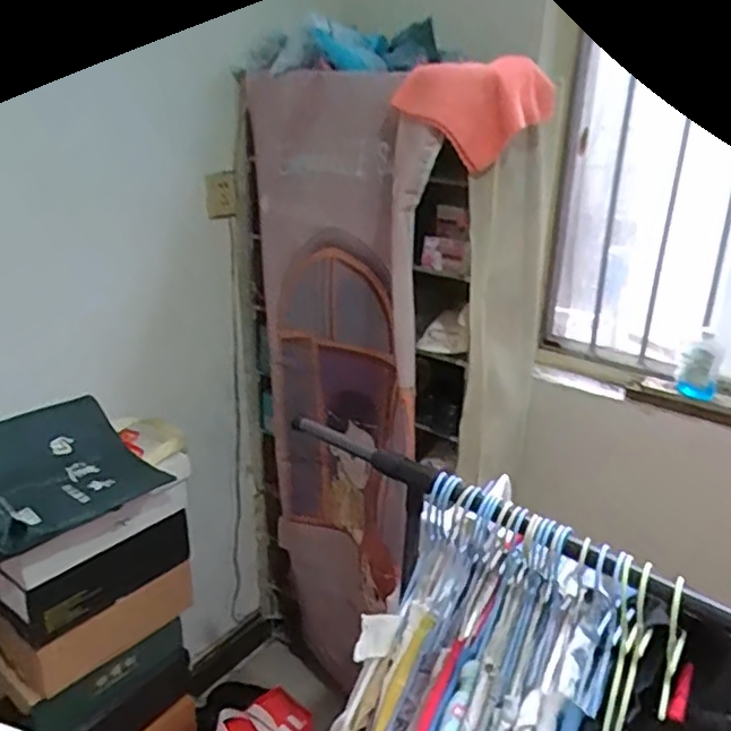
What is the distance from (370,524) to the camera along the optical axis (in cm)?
156.6

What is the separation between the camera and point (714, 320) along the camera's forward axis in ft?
4.757

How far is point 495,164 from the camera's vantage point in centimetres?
120.6

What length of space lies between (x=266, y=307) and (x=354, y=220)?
36.5 centimetres

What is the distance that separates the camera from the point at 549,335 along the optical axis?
1662 mm

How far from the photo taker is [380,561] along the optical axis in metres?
1.538

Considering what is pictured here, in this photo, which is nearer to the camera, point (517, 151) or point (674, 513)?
point (517, 151)

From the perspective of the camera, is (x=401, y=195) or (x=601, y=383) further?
(x=601, y=383)

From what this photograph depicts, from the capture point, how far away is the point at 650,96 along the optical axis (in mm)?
1431

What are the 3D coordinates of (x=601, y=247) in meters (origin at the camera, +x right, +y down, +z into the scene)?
(0.563, -0.282, 1.591)

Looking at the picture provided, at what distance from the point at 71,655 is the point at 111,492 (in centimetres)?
31.5

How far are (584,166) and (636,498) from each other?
79.6 centimetres

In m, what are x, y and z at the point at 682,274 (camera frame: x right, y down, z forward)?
(0.717, -0.206, 1.507)

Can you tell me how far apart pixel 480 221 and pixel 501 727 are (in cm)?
85.7

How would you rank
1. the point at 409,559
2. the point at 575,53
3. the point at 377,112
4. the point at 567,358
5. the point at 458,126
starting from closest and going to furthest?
the point at 409,559 < the point at 458,126 < the point at 377,112 < the point at 575,53 < the point at 567,358

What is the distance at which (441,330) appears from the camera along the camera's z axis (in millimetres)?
1465

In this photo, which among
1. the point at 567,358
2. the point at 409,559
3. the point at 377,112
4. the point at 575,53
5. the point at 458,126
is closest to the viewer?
the point at 409,559

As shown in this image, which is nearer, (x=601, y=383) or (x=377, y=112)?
(x=377, y=112)

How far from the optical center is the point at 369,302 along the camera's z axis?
148.6 cm

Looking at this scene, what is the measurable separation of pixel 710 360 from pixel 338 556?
3.789 feet

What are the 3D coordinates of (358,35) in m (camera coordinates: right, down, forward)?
(-0.016, -0.740, 1.497)

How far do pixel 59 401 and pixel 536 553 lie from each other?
38.15 inches

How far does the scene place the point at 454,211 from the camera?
4.809 ft
